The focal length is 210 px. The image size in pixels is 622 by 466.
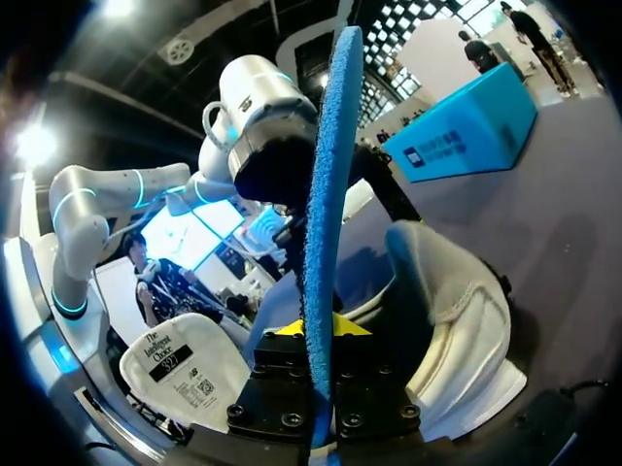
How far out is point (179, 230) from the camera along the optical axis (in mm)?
1506

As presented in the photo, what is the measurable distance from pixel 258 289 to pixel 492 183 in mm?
4270

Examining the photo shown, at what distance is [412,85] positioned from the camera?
4.74 m

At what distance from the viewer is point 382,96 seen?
580.6cm

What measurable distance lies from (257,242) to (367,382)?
3.27m

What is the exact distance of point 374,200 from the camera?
2.348ft

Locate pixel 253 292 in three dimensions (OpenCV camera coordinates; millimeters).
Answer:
(-1464, 1107, 3912)

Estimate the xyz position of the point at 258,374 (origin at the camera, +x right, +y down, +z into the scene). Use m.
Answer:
(-0.026, 0.053, 0.064)

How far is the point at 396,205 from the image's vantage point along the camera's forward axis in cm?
15.6

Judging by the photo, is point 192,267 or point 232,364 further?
point 192,267

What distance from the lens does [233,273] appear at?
4226mm

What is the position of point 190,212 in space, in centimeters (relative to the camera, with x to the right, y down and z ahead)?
(-40.2, -8.0, 51.8)

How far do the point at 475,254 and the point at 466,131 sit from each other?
8.60 inches

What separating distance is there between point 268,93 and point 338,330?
0.22 metres

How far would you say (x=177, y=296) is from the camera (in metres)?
1.08

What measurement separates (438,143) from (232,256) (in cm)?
460.6

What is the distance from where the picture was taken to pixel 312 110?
194mm

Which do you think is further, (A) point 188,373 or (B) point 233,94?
(B) point 233,94

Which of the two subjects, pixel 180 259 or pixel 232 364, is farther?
pixel 180 259

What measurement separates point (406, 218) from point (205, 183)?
1.410 ft

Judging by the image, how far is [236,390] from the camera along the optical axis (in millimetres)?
103

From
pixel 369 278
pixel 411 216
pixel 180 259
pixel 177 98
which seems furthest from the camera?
pixel 177 98

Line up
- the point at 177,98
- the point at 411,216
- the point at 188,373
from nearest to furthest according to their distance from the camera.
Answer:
the point at 188,373 → the point at 411,216 → the point at 177,98
